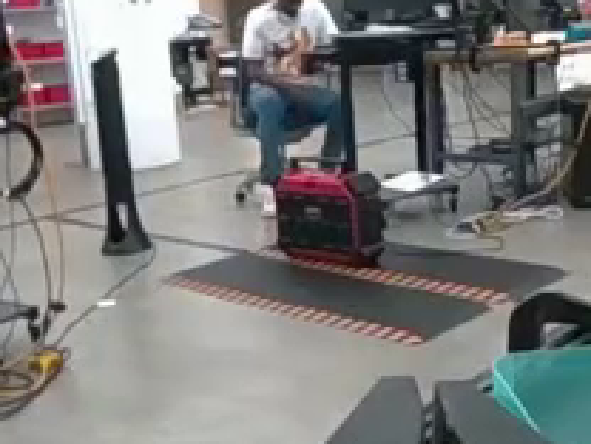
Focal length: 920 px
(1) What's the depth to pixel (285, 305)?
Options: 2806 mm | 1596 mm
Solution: 2806 mm
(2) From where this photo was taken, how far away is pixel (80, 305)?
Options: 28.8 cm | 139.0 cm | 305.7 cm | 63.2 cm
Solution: 305.7 cm
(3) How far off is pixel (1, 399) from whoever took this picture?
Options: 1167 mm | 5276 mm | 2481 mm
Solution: 2481 mm
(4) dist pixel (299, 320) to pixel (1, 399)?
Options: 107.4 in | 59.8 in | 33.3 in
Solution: 33.3 in
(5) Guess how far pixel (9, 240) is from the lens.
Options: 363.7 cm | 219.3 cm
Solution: 363.7 cm
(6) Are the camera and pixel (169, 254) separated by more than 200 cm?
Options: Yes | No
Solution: Yes
